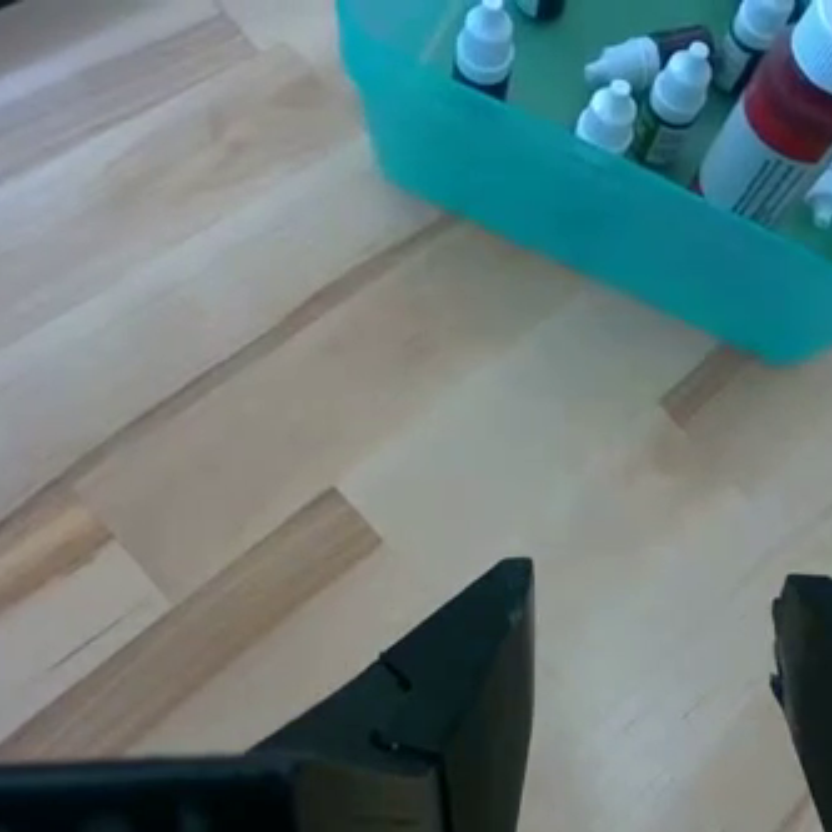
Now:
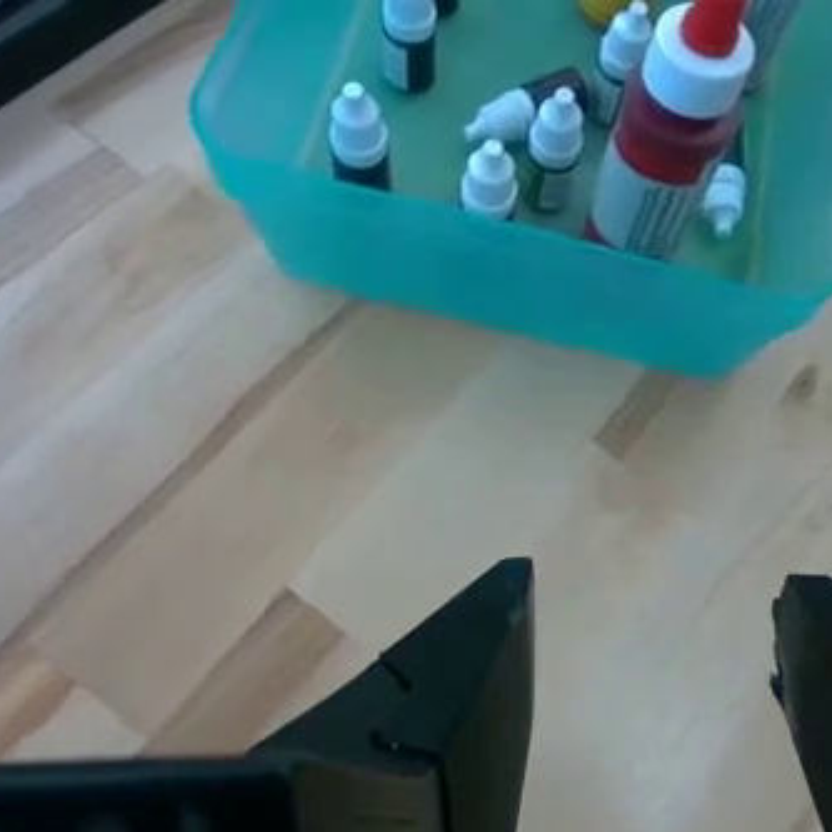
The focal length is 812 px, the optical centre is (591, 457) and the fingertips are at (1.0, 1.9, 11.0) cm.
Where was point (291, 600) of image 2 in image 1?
[335, 499]
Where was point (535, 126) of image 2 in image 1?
[661, 76]
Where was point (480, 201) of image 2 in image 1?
[596, 139]
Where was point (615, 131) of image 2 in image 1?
[746, 94]
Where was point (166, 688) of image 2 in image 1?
[201, 557]
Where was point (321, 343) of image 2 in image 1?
[408, 251]
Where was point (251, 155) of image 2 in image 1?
[382, 38]
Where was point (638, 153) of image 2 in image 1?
[767, 121]
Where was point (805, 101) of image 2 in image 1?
out of view
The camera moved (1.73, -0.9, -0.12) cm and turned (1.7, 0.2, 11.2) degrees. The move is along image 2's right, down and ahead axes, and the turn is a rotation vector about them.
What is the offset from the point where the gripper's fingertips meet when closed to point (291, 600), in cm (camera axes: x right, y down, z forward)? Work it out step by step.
In image 1: (335, 499)
Lens distortion: small
Without the rotation = (335, 499) rotated by (-1.7, -0.2, -11.2) degrees = (347, 573)
Shift in x = 347 - 291 = 56 px
Pixels from centre = 347 - 591 = -244 px
Depth = (focal length * move right - pixels from centre * move ahead) / shift = (812 * 1.73 - (-244) * (-0.12)) / 56 = (1404.76 - 29.28) / 56 = 1375.48 / 56 = 24.6 cm
Right of the camera = (x - centre x) * depth / focal length = (291 - 591) * 24.6 / 812 = -9.1 cm
Down from the camera = (y - centre y) * depth / focal length = (600 - 457) * 24.6 / 812 = 4.3 cm
Offset = (right, down, depth) - fingertips = (-9.1, 4.3, 24.6) - (1.0, 1.9, 11.0) = (-10.1, 2.4, 13.6) cm
Would the fingertips close on that exact spot? no
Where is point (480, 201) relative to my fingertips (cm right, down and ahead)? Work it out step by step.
In image 1: (596, 139)
Lens distortion: small
Without the rotation = (596, 139) rotated by (-1.7, -0.2, -11.2) degrees = (534, 172)
Shift in x = 534 - 480 = 54 px
Pixels from centre = 534 - 591 = -57 px
Depth = (focal length * move right - pixels from centre * move ahead) / shift = (812 * 1.73 - (-57) * (-0.12)) / 54 = (1404.76 - 6.84) / 54 = 1397.92 / 54 = 25.9 cm
Right of the camera = (x - centre x) * depth / focal length = (480 - 591) * 25.9 / 812 = -3.5 cm
Down from the camera = (y - centre y) * depth / focal length = (201 - 457) * 25.9 / 812 = -8.2 cm
Offset = (right, down, depth) - fingertips = (-3.5, -8.2, 25.9) - (1.0, 1.9, 11.0) = (-4.5, -10.1, 14.9) cm
Would the fingertips close on that exact spot? no
